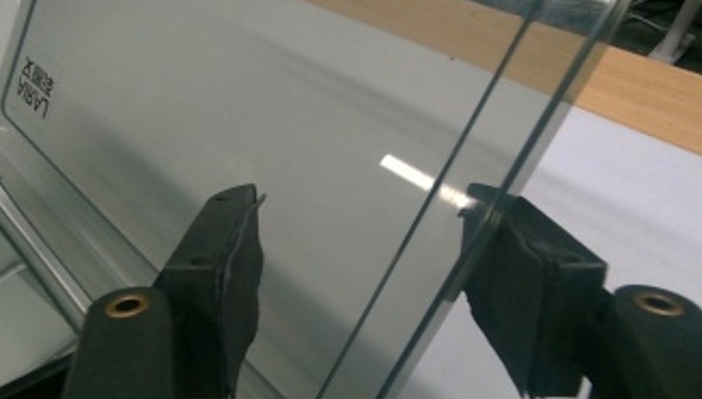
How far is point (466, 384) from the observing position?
5.72 inches

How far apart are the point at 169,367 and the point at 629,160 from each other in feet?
0.693

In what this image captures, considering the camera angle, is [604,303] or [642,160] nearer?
[604,303]

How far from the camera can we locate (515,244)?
3.22 inches

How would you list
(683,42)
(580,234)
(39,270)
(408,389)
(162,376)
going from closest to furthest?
(162,376) → (39,270) → (408,389) → (580,234) → (683,42)

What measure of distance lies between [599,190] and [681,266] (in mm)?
39

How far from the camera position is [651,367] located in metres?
0.058

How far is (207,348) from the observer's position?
6.9 centimetres

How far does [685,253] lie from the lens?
177 millimetres

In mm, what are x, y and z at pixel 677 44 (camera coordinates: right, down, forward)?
(880, -420, 1314)

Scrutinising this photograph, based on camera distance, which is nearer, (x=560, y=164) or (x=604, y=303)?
(x=604, y=303)

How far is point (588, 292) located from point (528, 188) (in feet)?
0.426

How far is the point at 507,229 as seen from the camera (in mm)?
86

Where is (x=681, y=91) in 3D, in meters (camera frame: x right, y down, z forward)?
(0.180, -0.059, 0.267)

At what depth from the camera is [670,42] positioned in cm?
131.6

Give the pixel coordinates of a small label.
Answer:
[37,85]

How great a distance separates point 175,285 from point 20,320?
9.6cm

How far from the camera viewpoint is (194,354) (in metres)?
0.070
